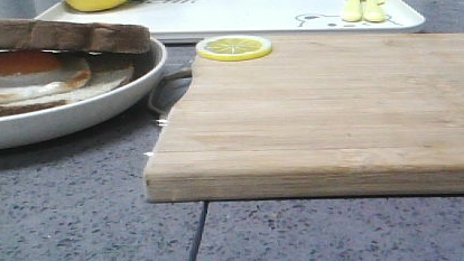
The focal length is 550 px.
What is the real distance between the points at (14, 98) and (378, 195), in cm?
22.0
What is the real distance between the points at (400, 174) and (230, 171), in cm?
7.9
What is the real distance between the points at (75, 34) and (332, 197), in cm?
19.0
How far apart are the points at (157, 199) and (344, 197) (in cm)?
8.7
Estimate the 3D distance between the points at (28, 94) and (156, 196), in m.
0.130
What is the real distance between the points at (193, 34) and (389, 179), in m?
0.296
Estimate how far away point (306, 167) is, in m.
0.257
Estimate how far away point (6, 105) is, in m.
0.315
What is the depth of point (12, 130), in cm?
27.9
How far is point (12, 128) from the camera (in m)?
0.278
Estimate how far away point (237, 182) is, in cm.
25.5
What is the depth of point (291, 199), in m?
0.259
